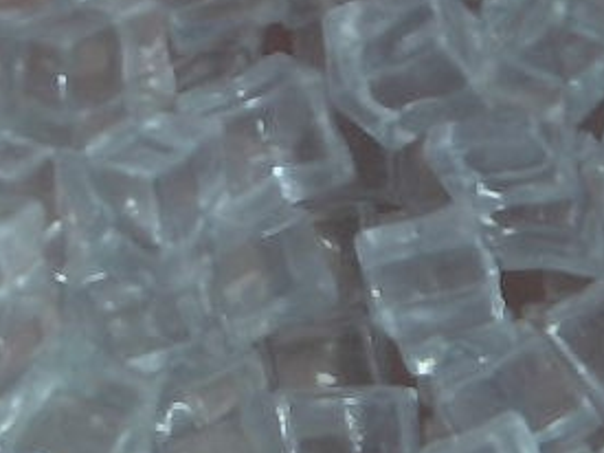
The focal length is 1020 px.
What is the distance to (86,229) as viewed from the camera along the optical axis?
0.16 m

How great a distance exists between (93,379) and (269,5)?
0.215 feet

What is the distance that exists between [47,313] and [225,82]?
4.8 cm

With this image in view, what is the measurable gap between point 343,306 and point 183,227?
0.04m

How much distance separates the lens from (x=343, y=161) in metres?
0.18

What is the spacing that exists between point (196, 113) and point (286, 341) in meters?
0.05

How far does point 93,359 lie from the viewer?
16.2 centimetres

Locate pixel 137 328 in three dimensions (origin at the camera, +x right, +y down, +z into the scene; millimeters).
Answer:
(-27, 16, 168)

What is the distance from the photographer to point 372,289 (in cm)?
18.6

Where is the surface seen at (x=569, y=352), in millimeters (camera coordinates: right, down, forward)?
(48, 22, 187)

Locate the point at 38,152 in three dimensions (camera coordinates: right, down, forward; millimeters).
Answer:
(-41, -12, 158)

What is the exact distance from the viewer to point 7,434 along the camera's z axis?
152mm

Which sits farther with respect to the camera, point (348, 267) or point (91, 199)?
point (348, 267)

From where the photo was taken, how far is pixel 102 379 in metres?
0.16

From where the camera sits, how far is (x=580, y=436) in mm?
187

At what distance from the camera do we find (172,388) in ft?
0.57

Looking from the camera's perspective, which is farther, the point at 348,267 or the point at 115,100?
the point at 348,267

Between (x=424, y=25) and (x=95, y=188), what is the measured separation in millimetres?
61

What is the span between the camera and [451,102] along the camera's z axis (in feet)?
0.56

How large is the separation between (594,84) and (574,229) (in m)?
0.03
